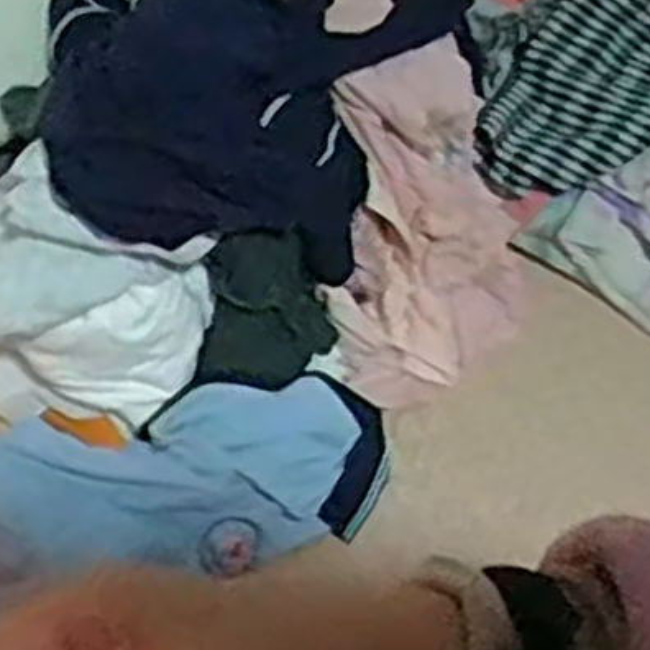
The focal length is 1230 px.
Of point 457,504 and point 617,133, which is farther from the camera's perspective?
point 617,133

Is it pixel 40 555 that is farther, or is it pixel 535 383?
pixel 535 383

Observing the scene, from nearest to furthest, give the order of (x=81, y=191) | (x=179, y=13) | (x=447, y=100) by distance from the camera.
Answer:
1. (x=81, y=191)
2. (x=179, y=13)
3. (x=447, y=100)

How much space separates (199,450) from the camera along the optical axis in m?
1.05

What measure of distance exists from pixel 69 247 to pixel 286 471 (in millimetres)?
268

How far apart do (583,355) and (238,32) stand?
18.44 inches

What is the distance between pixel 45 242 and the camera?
987 mm

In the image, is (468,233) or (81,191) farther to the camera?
(468,233)

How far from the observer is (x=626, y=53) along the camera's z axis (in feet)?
4.28

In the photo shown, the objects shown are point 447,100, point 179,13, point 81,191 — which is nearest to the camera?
point 81,191

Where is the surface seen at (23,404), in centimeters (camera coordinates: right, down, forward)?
(-27.2, 7.2, 111.4)

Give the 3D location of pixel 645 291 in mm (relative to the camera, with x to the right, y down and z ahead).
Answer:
(326, -34, 1249)

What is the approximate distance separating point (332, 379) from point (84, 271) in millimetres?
257

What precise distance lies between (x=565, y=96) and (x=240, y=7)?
14.59 inches

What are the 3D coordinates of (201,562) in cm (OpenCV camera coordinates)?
(-10.3, 19.6, 102.6)

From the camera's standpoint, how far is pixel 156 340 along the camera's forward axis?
1.03 metres

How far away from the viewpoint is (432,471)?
115.3cm

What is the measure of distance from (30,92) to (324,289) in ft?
1.10

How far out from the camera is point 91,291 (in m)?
1.00

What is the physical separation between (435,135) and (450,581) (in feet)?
2.81

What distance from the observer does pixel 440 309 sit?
1.21 m

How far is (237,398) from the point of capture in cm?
108.5

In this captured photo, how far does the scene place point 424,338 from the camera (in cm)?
120.0
